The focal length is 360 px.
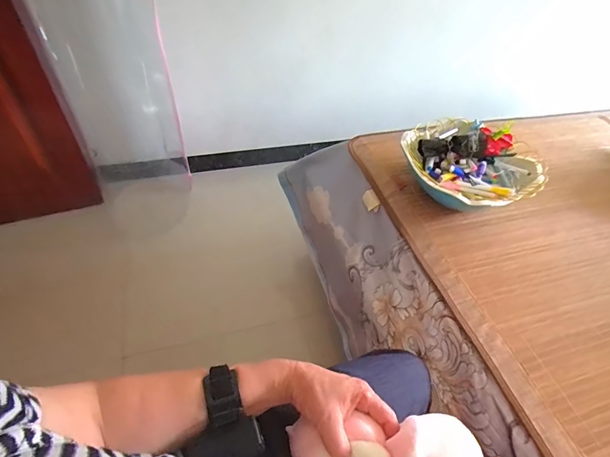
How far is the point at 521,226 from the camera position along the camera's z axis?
0.785 metres

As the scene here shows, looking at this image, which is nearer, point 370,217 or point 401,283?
point 401,283

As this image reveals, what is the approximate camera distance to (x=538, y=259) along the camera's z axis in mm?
727

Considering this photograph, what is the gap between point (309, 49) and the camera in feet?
4.066

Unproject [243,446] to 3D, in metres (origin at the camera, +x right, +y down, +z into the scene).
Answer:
(-0.062, 0.219, 0.363)

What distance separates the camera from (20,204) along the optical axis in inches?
47.62

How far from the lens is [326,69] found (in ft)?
4.483

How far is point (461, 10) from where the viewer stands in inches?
58.07

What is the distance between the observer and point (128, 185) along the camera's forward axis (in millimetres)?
1458

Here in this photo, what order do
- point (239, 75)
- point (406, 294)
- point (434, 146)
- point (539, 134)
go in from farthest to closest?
point (239, 75) → point (539, 134) → point (434, 146) → point (406, 294)

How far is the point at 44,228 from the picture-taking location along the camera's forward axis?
4.208 ft

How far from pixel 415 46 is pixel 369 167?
3.123 feet

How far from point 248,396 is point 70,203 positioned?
3.859 ft

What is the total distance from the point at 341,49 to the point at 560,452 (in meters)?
1.317

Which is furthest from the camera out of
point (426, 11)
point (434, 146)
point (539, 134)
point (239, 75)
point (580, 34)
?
point (580, 34)

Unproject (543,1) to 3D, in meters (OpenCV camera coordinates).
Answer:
(1.065, -1.013, 1.618)

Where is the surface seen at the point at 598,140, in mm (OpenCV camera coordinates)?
(853, -254, 1053)

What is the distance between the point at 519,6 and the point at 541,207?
4.085 feet

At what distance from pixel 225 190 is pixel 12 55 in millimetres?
795

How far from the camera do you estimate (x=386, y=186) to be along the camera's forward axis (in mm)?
842

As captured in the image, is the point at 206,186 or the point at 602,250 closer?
the point at 602,250

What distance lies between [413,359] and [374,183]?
0.418 metres

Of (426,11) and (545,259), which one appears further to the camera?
(426,11)
